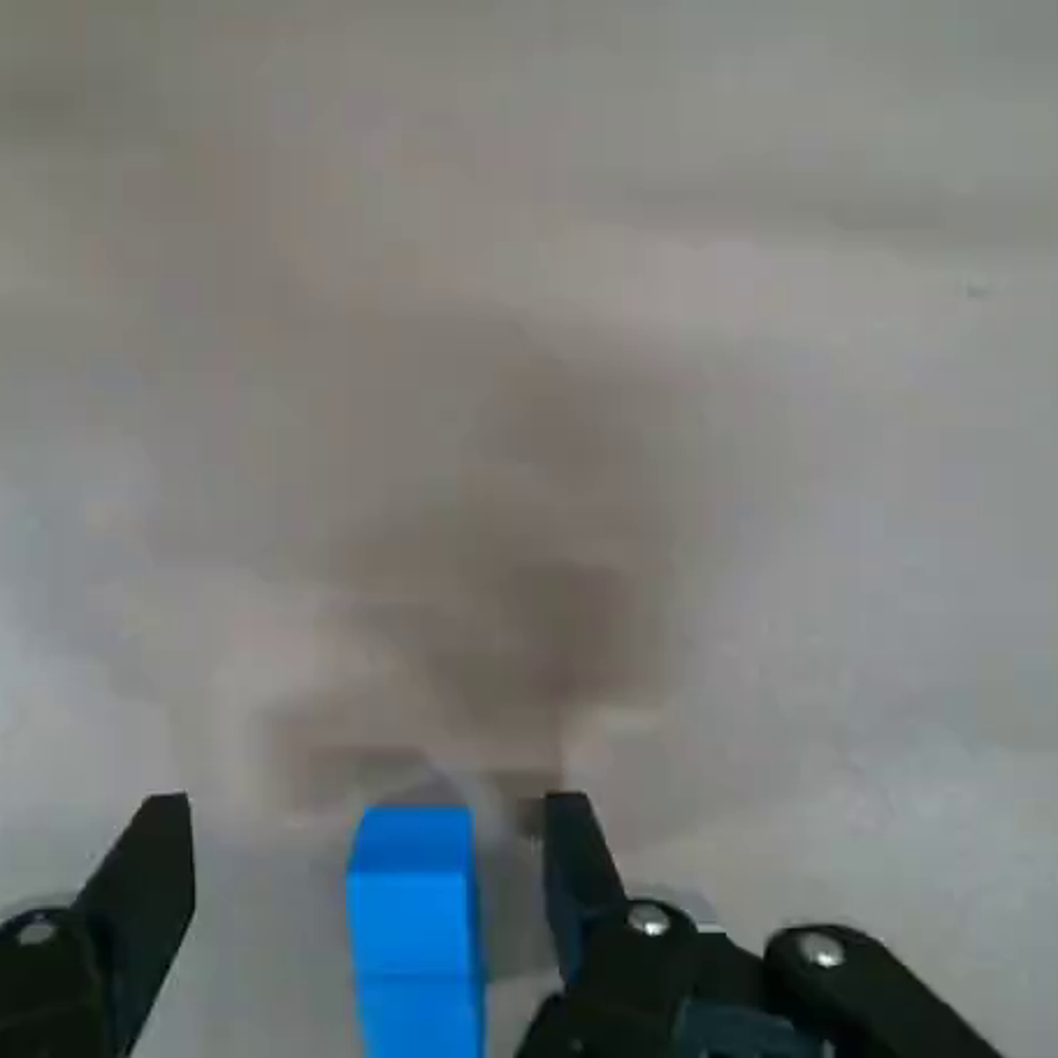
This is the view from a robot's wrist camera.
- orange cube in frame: No.
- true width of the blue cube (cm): 2.0
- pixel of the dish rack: Not found.
